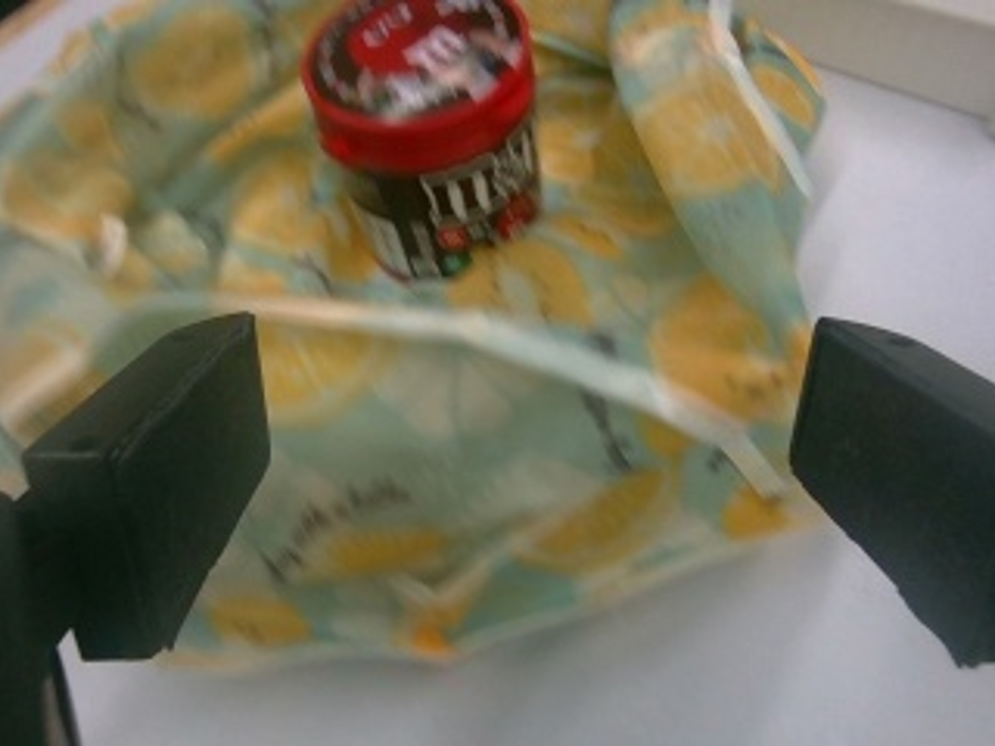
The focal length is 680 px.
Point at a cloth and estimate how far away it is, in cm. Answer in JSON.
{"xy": [533, 408], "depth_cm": 14.9}
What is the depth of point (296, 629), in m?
0.165
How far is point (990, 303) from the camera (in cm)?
20.8
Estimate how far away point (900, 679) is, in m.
0.161
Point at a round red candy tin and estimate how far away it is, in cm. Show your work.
Location: (418, 69)
Endpoints: (322, 143), (530, 131)
Size in the image = sqrt((530 - 322)^2 + (143 - 131)^2) = 208 px
Physical size: about 5.7 cm
Depth = focal length * physical size / size in the image = 680 * 5.7 / 208 = 18.6 cm
